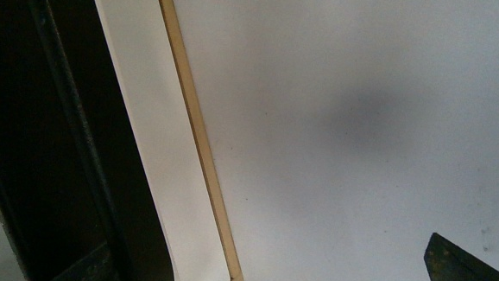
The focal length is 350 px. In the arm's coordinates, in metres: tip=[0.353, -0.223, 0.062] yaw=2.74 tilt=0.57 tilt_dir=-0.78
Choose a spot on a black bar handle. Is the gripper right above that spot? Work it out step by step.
Black bar handle: pixel (114, 200)
Spot straight below the gripper: (373, 151)
Offset right in the picture ≈ -0.027 m
Offset up in the picture ≈ 0.018 m, after correcting for the viewing angle (in raw pixels, the point is below the landing spot)
Picture right, in the arm's axes = (cos(yaw), sin(yaw)) = (cos(2.74), sin(2.74)) = (-0.920, 0.391)
Picture up, in the arm's axes = (-sin(yaw), cos(yaw)) = (-0.391, -0.920)
Move = offset right × picture right + offset up × picture up = -0.027 × (-0.920, 0.391) + 0.018 × (-0.391, -0.920) = (0.018, -0.027) m
Target = tip + move = (0.353, -0.223) + (0.018, -0.027) = (0.371, -0.250) m
Distance to move = √(0.018² + (-0.027)²) = 0.032 m
Lined up (within 0.02 m)? 0.032 ≥ 0.02, so no
